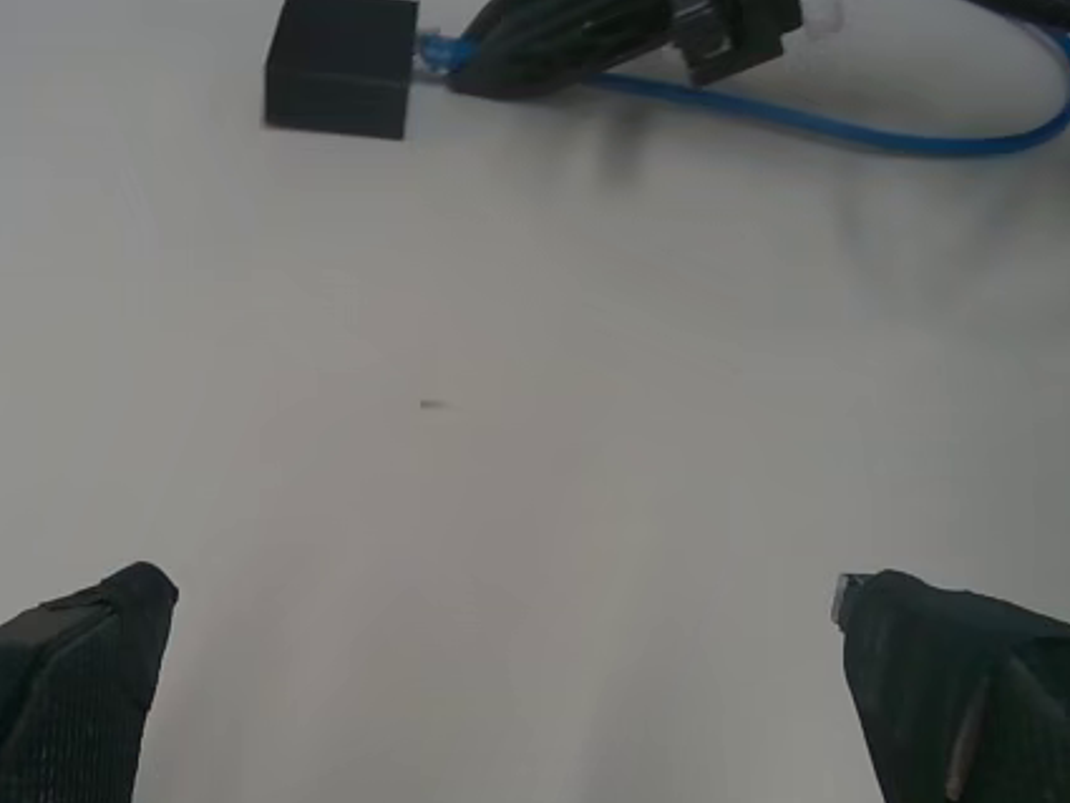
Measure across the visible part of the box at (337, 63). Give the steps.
Real size ≈ 4.3 cm
Opposite edges: (269, 54), (411, 73)
Apparent size = √((411 - 269)² + (73 - 54)²) = 143 px
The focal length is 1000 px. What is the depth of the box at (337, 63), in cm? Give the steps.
Distance from the camera = focal length · real size / apparent size = 1000 · 4.3 / 143 = 30.1 cm
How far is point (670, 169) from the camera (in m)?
0.29
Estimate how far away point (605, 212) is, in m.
0.28
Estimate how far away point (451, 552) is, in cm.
19.9
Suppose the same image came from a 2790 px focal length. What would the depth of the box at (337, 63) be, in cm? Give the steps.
Distance from the camera = focal length · real size / apparent size = 2790 · 4.3 / 143 = 83.9 cm
